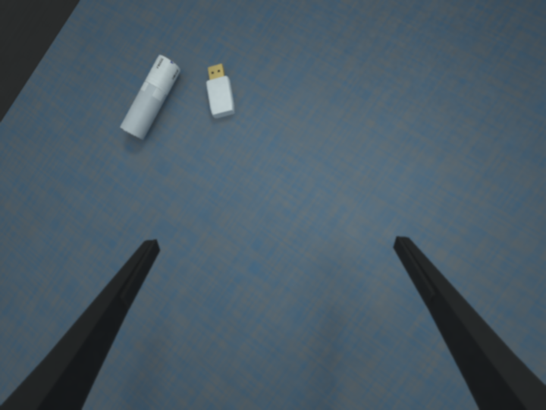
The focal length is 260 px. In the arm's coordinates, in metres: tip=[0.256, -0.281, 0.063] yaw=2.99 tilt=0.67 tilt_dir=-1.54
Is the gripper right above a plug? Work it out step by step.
Plug: pixel (219, 92)
Going straight down, the gripper lands at: (290, 237)
Error right in the picture ~ -0.053 m
Error up in the picture ~ 0.112 m
Picture right, in the arm's axes = (cos(yaw), sin(yaw)) = (cos(2.99), sin(2.99)) = (-0.989, 0.151)
Picture up, in the arm's axes = (-sin(yaw), cos(yaw)) = (-0.151, -0.989)
Move = error right * picture right + error up * picture up = -0.053 * (-0.989, 0.151) + 0.112 * (-0.151, -0.989) = (0.036, -0.119) m
Target = tip + move = (0.256, -0.281) + (0.036, -0.119) = (0.292, -0.400) m
Length of the move = sqrt(0.036**2 + (-0.119)**2) = 0.124 m
Lined up (within 0.02 m)? 0.124 >= 0.02, so no
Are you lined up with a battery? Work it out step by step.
Battery: pixel (151, 97)
Going straight down, the gripper lands at: (290, 237)
Error right in the picture ~ -0.105 m
Error up in the picture ~ 0.108 m
Picture right, in the arm's axes = (cos(yaw), sin(yaw)) = (cos(2.99), sin(2.99)) = (-0.989, 0.151)
Picture up, in the arm's axes = (-sin(yaw), cos(yaw)) = (-0.151, -0.989)
Move = error right * picture right + error up * picture up = -0.105 * (-0.989, 0.151) + 0.108 * (-0.151, -0.989) = (0.088, -0.123) m
Target = tip + move = (0.256, -0.281) + (0.088, -0.123) = (0.344, -0.404) m
Length of the move = sqrt(0.088**2 + (-0.123)**2) = 0.151 m
Lined up (within 0.02 m)? 0.151 >= 0.02, so no
